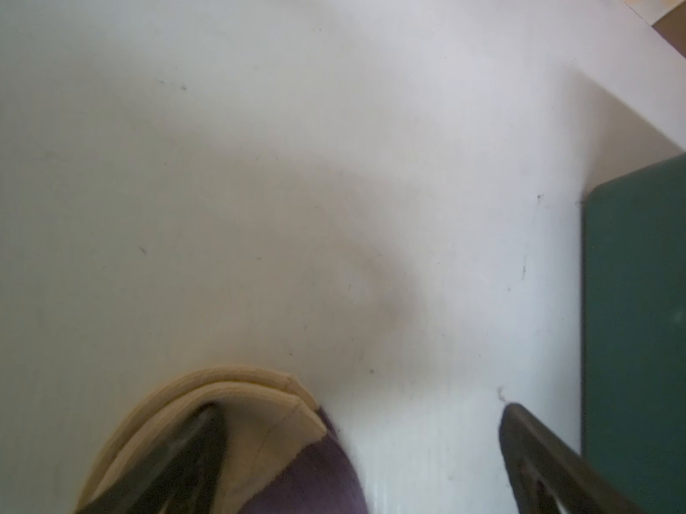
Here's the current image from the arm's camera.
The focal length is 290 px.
Prompt: Tell me the distance between point 284,439 and point 588,245. Answer in inches. No need to be exact. Just the number.
Response: 9

Prompt: Depth estimate for point 617,187, please. Answer in inches. No need to be exact. Just the number.
Response: 7

Prompt: Guess how far point 148,413 is from the lens. Answer in inches. No need to be exact. Just the number.
Response: 4

